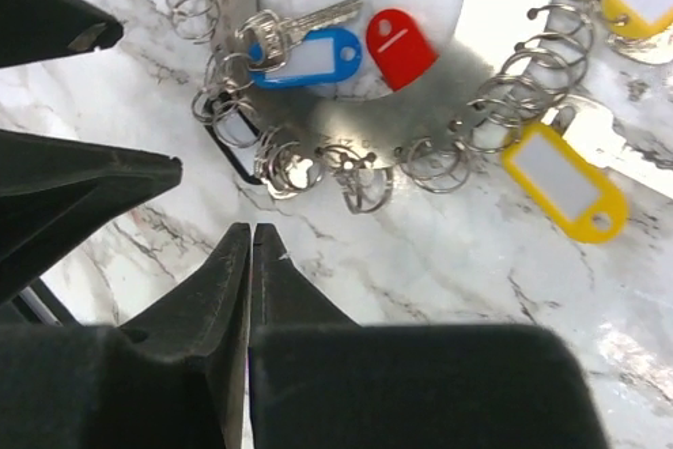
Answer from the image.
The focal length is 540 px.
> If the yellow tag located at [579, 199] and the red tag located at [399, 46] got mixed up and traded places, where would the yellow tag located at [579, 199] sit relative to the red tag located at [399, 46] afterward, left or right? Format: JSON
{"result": "left"}
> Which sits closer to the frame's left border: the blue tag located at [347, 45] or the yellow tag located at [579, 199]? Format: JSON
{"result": "the blue tag"}
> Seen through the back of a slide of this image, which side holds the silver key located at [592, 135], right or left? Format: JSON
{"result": "left"}
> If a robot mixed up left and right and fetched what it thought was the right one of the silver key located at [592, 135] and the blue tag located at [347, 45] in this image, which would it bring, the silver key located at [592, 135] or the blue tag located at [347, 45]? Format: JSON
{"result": "the blue tag"}
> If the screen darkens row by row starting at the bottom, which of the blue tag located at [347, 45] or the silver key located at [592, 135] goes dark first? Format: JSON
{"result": "the silver key"}
